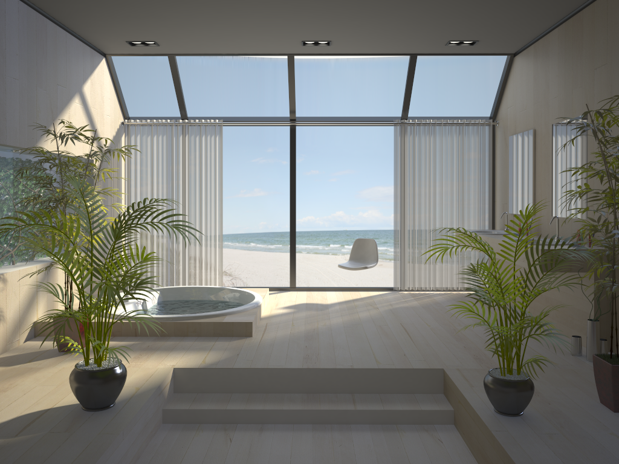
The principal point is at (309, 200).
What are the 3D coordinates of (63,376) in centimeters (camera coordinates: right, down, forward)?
(-160, 114, 347)

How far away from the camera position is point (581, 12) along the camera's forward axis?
4.47 meters

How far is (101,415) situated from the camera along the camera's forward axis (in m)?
2.85

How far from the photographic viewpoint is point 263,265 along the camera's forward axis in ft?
55.1

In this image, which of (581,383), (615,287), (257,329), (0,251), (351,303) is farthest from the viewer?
(351,303)

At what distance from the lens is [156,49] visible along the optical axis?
5760 millimetres

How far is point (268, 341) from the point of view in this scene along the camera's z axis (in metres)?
4.32

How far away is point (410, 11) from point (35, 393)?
3980 mm

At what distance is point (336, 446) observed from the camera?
3066 mm

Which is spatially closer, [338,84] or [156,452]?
[156,452]

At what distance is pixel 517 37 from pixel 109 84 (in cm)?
443

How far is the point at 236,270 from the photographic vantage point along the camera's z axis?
16624mm

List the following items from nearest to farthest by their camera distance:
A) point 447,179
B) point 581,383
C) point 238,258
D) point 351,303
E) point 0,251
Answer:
point 581,383, point 0,251, point 351,303, point 447,179, point 238,258

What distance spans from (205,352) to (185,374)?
37 cm

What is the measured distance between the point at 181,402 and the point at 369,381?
4.10 feet

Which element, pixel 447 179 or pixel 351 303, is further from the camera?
pixel 447 179

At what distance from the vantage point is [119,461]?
103 inches

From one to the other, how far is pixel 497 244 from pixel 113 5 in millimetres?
3970

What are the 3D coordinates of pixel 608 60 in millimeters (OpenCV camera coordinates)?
(2267, -1056, 4057)

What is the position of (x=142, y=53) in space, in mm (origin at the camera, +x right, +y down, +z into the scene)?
(-1845, -1623, 5929)

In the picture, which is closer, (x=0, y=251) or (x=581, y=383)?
(x=581, y=383)

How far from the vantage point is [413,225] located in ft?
21.4

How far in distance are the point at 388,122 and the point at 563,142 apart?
7.15 feet
